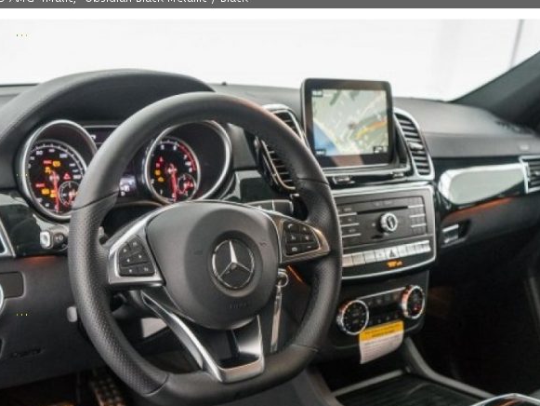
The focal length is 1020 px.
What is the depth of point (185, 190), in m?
1.513
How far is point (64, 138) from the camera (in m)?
1.432
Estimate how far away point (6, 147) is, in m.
1.395
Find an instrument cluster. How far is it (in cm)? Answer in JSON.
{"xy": [141, 177], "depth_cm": 142.4}
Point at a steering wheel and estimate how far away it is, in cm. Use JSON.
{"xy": [203, 263], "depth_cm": 124.6}
